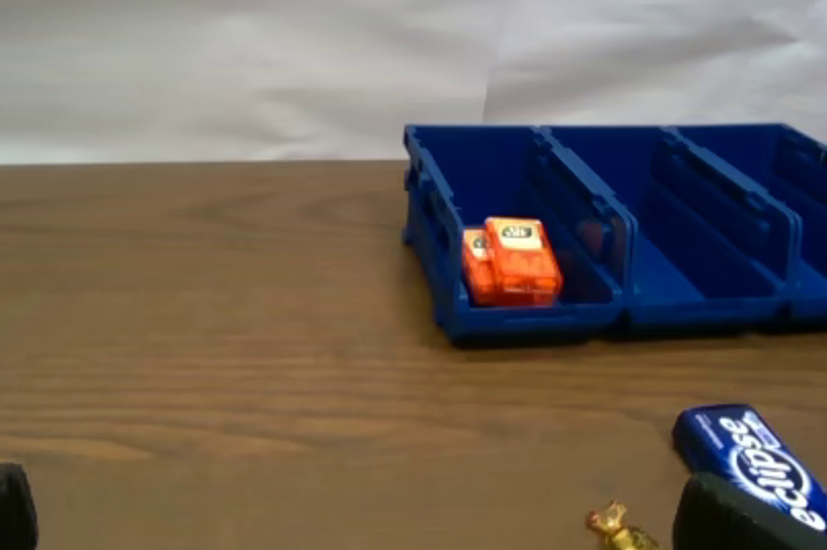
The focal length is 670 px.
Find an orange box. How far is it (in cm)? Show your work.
Pixel: (526, 271)
Edges: (494, 266), (552, 255)
Apparent size = sqrt((552 - 494)**2 + (266 - 255)**2) = 59 px
Physical size ~ 3.6 cm
Depth = focal length * physical size / apparent size = 670 * 3.6 / 59 = 40.9 cm
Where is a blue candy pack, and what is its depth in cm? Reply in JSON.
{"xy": [727, 442], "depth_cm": 30.3}
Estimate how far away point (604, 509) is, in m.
0.297
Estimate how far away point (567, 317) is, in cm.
37.1
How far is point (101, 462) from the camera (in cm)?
31.1
